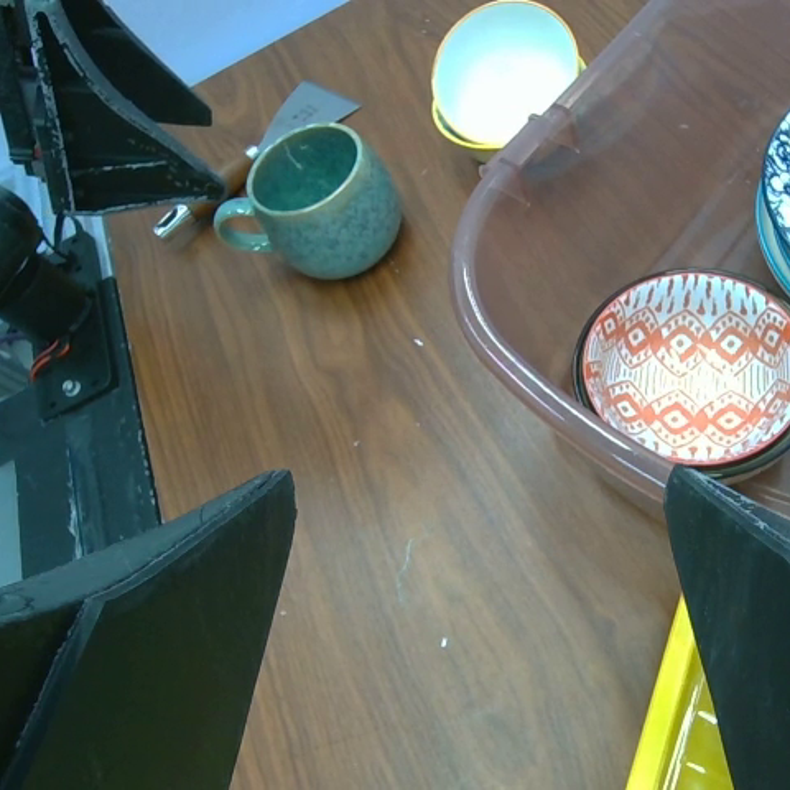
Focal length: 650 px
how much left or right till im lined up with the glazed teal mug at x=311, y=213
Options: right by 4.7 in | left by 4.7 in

left by 4.7 in

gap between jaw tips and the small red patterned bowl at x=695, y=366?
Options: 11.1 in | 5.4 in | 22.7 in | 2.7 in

11.1 in

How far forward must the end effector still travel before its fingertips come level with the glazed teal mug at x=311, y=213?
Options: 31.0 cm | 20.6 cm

31.0 cm

